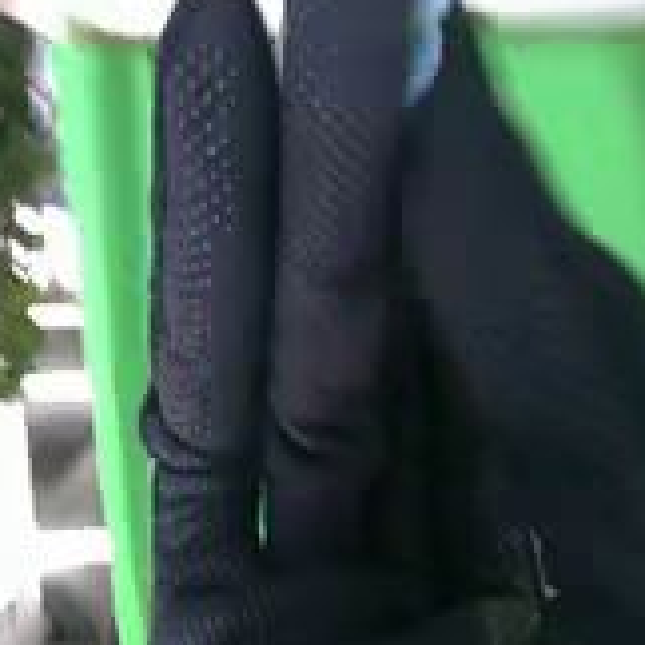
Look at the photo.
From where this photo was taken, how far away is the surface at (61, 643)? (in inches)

132.6 in.

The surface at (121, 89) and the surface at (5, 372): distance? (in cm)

201.3 cm.

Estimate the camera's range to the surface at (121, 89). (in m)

1.171 m.

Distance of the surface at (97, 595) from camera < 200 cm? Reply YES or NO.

NO.

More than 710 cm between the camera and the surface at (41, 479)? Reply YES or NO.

NO.

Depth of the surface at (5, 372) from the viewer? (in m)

2.639 m.

